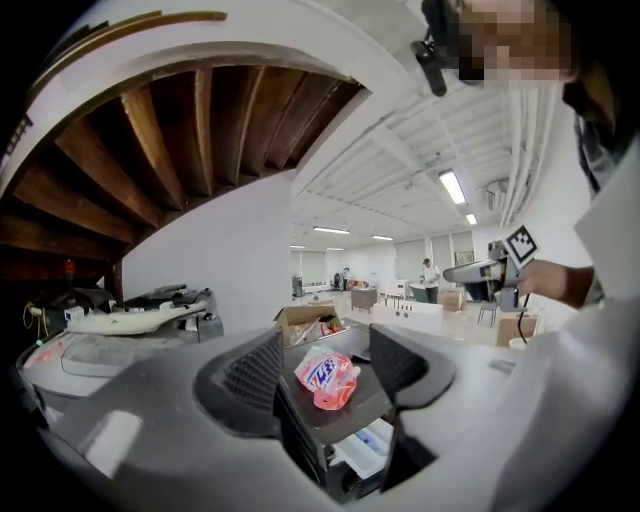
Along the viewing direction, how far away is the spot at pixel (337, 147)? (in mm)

1248 millimeters

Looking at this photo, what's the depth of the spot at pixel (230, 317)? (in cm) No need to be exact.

126 centimeters

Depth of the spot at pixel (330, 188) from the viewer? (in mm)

2469 millimeters

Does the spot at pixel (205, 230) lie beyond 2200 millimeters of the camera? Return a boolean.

False

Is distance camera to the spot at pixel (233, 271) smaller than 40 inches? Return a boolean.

False

